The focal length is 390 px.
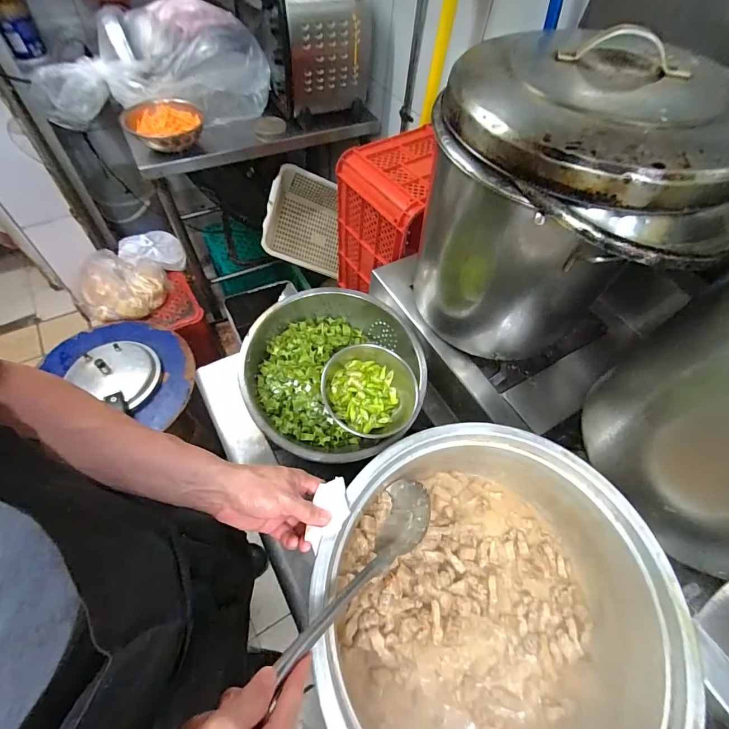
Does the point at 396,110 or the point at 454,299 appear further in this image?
the point at 396,110

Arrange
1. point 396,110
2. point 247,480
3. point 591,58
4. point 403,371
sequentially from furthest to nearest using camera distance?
point 396,110 > point 403,371 > point 591,58 > point 247,480

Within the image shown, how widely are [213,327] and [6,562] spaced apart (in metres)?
1.447

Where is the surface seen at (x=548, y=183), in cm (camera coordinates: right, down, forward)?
(20.1, -19.7, 42.2)

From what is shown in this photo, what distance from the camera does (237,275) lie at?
5.222 feet

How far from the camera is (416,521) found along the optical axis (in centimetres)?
54.5

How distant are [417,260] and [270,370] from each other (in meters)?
0.413

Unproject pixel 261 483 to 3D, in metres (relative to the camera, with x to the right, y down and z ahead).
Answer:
(-0.117, 0.135, 0.440)

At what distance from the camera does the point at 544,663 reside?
536 mm

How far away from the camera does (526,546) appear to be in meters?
0.610

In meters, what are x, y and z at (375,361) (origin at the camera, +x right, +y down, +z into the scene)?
(0.021, -0.006, 0.733)

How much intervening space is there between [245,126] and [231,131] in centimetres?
4.7

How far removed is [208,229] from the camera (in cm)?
167.9

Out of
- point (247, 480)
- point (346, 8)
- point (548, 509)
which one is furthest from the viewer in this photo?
point (346, 8)

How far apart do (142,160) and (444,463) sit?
3.838 ft

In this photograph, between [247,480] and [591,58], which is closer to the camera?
[247,480]

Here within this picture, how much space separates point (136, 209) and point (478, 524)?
178.5 centimetres

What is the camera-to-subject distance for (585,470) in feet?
1.762

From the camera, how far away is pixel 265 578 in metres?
1.264

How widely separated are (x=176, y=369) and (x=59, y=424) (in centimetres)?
87.1

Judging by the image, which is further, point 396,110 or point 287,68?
point 396,110

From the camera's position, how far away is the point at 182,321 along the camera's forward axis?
1458mm

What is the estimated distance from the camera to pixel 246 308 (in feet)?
4.216
